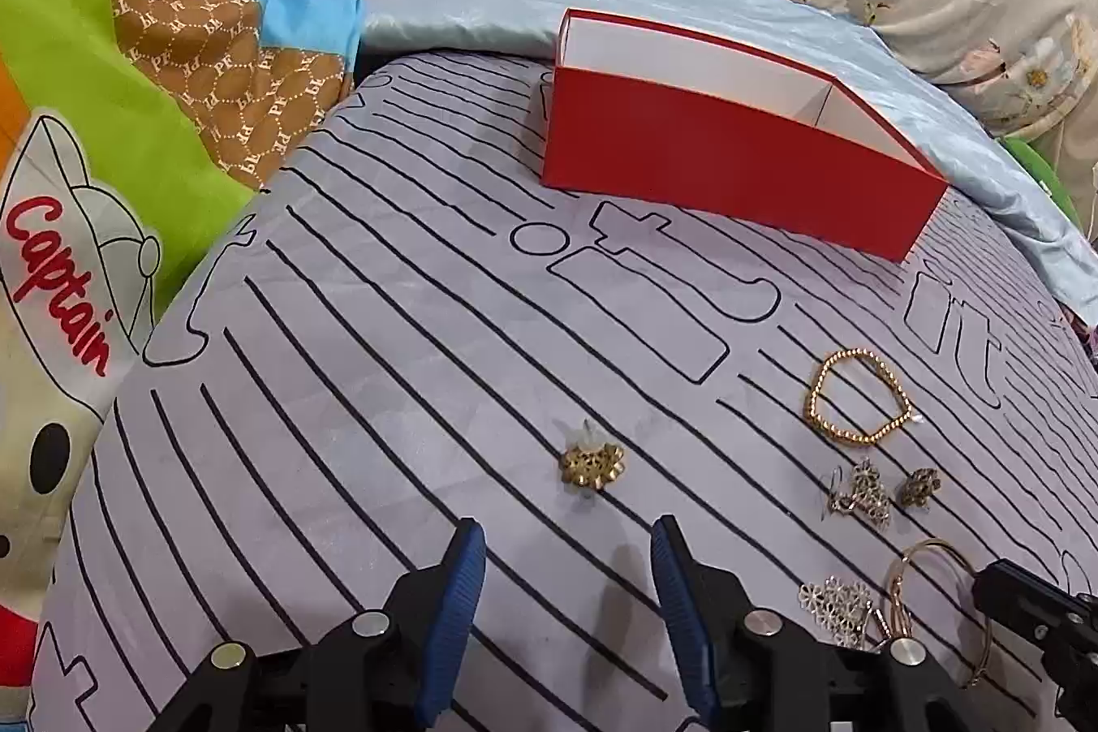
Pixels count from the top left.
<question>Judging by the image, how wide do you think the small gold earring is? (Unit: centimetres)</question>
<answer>2.0 centimeters wide.</answer>
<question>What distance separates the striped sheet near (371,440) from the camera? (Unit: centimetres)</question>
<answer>Around 14.3 centimeters.</answer>
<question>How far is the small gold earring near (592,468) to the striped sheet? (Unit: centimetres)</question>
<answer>~6.7 centimeters</answer>
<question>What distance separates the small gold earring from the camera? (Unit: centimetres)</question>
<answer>About 14.7 centimeters from the camera.</answer>
